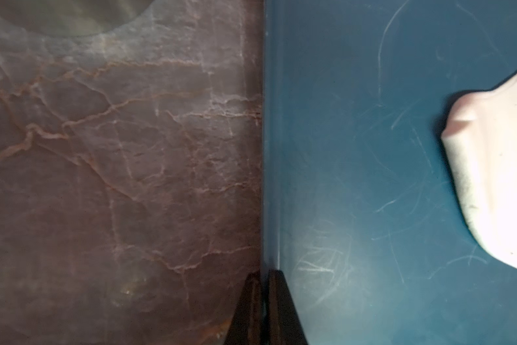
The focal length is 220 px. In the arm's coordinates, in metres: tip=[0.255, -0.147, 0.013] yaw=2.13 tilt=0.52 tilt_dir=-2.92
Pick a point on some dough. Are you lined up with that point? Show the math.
Dough: at (513, 132)
Spot straight below the gripper: (263, 276)
Offset right in the picture ≈ 0.121 m
Offset up in the picture ≈ 0.063 m
Picture right, in the arm's axes = (cos(yaw), sin(yaw)) = (cos(2.13), sin(2.13)) = (-0.531, 0.848)
Picture up, in the arm's axes = (-sin(yaw), cos(yaw)) = (-0.848, -0.531)
Move = offset right × picture right + offset up × picture up = 0.121 × (-0.531, 0.848) + 0.063 × (-0.848, -0.531) = (-0.118, 0.069) m
Target = tip + move = (0.255, -0.147) + (-0.118, 0.069) = (0.137, -0.078) m
Length of the move = √((-0.118)² + 0.069²) = 0.137 m
Lined up (within 0.02 m)? 0.137 ≥ 0.02, so no
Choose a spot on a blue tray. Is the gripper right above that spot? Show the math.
Blue tray: at (384, 36)
Spot straight below the gripper: (263, 276)
Offset right in the picture ≈ 0.055 m
Offset up in the picture ≈ 0.103 m
Picture right, in the arm's axes = (cos(yaw), sin(yaw)) = (cos(2.13), sin(2.13)) = (-0.531, 0.848)
Picture up, in the arm's axes = (-sin(yaw), cos(yaw)) = (-0.848, -0.531)
Move = offset right × picture right + offset up × picture up = 0.055 × (-0.531, 0.848) + 0.103 × (-0.848, -0.531) = (-0.117, -0.008) m
Target = tip + move = (0.255, -0.147) + (-0.117, -0.008) = (0.138, -0.155) m
Length of the move = √((-0.117)² + (-0.008)²) = 0.117 m
Lined up (within 0.02 m)? 0.117 ≥ 0.02, so no
